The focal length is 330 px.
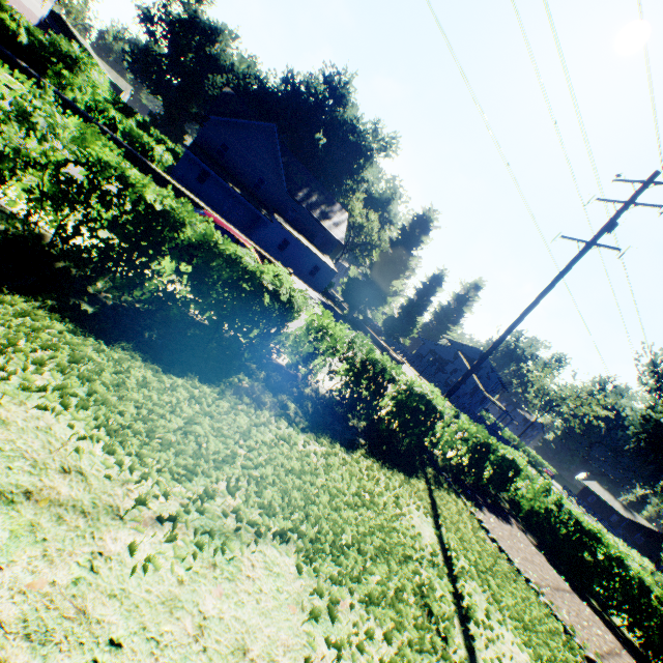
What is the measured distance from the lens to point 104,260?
15.7ft

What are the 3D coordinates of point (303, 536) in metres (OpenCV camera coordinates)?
(-0.32, 2.30, 3.73)

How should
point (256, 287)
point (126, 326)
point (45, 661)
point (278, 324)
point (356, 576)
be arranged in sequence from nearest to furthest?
point (45, 661)
point (356, 576)
point (126, 326)
point (256, 287)
point (278, 324)

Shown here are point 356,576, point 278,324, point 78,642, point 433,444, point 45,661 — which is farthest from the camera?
point 433,444

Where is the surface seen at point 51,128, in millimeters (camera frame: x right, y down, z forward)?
(-3414, -2468, 4039)

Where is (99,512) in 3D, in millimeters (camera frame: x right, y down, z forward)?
(-1727, 1348, 2473)

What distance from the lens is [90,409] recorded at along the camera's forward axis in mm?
3168

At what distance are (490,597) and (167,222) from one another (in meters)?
8.28

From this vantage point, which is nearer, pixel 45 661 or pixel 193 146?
pixel 45 661

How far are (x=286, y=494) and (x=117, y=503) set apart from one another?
201cm

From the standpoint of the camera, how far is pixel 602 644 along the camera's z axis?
311 inches

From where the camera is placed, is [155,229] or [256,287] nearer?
[155,229]

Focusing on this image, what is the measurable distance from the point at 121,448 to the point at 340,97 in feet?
189

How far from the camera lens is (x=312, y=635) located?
9.29 feet

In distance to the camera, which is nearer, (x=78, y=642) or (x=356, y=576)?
(x=78, y=642)

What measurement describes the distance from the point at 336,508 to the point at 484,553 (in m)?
4.79

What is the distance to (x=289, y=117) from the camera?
4894cm

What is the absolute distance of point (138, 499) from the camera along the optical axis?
2.73 metres

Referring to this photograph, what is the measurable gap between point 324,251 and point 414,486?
132 feet

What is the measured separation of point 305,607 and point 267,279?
459cm

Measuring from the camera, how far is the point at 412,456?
31.6 feet

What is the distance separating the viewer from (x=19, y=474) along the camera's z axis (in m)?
2.30

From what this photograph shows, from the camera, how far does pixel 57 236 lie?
5.14 m
